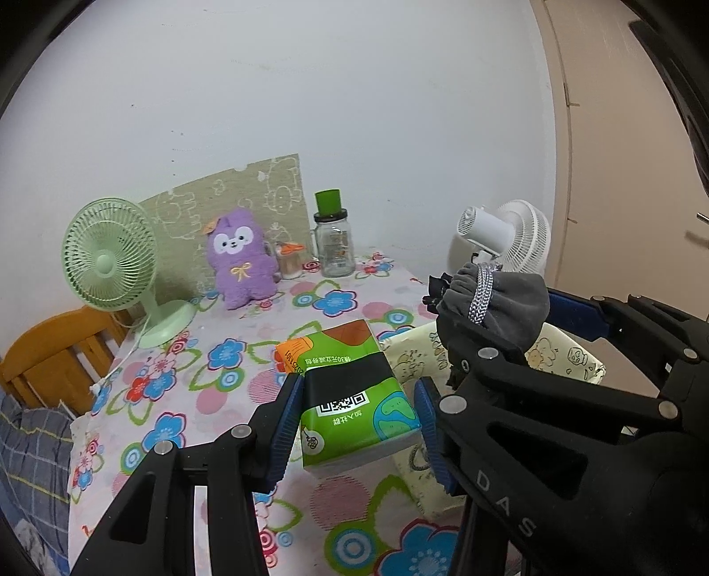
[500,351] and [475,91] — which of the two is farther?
[475,91]

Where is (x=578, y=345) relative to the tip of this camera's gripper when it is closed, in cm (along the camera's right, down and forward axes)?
(21.6, 0.0, 7.1)

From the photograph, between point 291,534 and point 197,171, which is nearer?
point 291,534

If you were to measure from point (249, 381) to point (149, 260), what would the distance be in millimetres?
293

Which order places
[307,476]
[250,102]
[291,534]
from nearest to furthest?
1. [291,534]
2. [307,476]
3. [250,102]

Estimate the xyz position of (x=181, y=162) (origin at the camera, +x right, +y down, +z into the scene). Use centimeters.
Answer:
(-40.6, -34.0, 46.3)

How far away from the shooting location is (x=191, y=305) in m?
0.553

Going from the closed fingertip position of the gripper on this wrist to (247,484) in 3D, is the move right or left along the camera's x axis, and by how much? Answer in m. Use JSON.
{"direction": "left", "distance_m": 0.030}

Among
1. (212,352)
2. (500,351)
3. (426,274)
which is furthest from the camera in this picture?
(426,274)

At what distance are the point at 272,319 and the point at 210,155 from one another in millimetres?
415

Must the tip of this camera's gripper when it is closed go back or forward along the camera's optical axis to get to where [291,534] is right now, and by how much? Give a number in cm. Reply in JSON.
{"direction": "forward", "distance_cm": 5.2}

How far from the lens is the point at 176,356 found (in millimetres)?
421

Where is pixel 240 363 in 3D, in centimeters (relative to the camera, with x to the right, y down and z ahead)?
(-18.2, 8.3, 39.4)

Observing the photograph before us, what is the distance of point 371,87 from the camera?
527 mm

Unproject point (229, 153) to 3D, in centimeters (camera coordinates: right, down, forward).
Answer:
(-29.5, -36.1, 50.2)

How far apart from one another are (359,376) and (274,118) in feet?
2.091

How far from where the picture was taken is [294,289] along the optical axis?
1.899 ft

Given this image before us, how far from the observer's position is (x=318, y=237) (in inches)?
21.84

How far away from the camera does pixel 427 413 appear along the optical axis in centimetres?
9.1

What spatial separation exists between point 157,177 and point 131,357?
1.345 feet

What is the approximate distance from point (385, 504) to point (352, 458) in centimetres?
16.2

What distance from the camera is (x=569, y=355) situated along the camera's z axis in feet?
0.693

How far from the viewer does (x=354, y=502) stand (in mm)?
209

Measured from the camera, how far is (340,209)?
1.772 ft

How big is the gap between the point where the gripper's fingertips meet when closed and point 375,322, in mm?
316

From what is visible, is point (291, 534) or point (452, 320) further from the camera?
point (291, 534)

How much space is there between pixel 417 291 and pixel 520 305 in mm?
403
